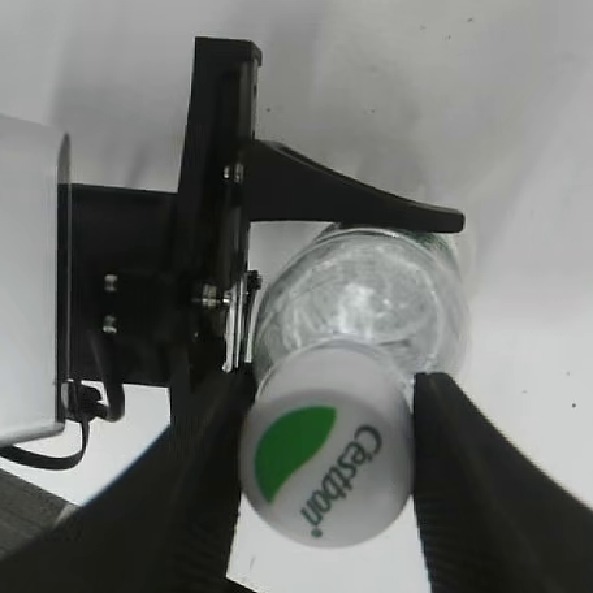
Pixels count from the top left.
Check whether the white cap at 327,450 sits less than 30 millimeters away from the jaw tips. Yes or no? yes
